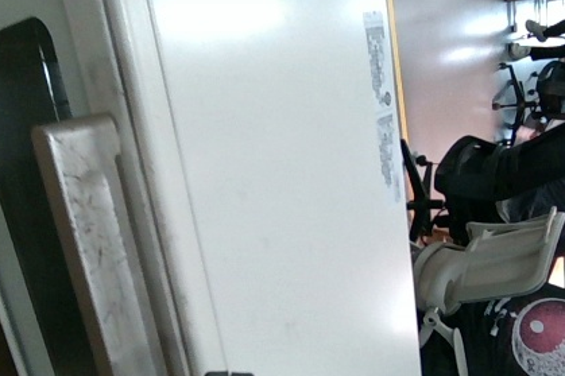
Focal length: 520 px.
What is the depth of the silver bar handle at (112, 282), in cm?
18.6
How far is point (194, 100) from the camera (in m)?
0.192
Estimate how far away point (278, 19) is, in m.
0.229
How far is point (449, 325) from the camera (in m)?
1.637
